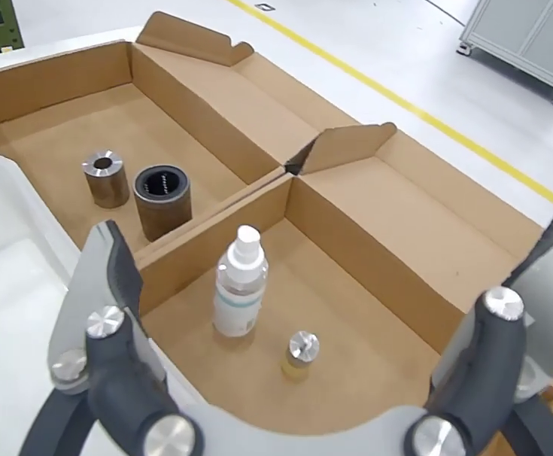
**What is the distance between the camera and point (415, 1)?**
Approx. 315.9 centimeters

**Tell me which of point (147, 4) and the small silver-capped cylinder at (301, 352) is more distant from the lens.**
Point (147, 4)

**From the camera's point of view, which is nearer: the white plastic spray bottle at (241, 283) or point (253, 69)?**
The white plastic spray bottle at (241, 283)

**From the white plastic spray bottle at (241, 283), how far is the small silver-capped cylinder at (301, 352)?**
Approx. 7.9 centimeters

